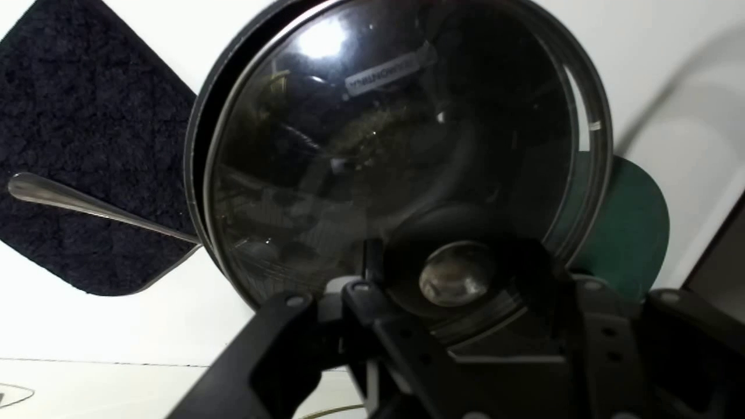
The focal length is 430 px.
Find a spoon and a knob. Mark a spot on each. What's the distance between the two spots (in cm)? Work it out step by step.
Spoon: pixel (95, 206), depth ≈ 28.6 cm
Knob: pixel (457, 273), depth ≈ 16.4 cm
Offset across the image ≈ 22.0 cm
Depth offset = 28.6 - 16.4 = 12.2 cm
Distance = √(offset across the image² + depth offset²) = √(22.0² + 12.2²) = 25.2 cm
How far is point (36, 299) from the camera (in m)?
0.32
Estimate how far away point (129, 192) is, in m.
0.29
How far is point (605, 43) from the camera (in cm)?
30.0
